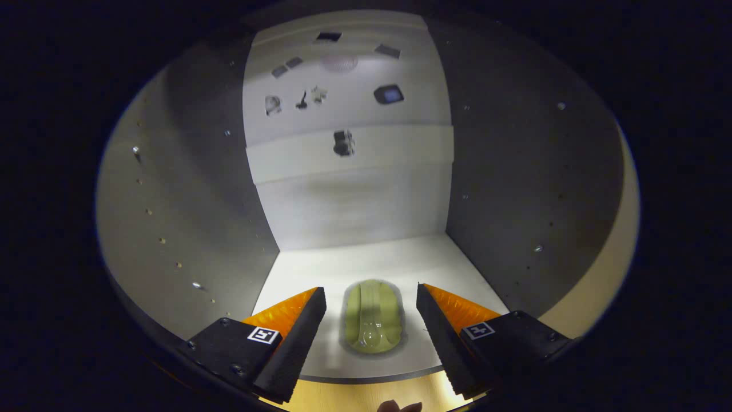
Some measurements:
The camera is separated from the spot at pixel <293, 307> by 10.1 centimetres.
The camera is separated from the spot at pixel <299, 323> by 8.4 centimetres.
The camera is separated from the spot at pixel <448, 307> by 9.7 centimetres.
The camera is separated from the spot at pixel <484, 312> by 8.2 centimetres.
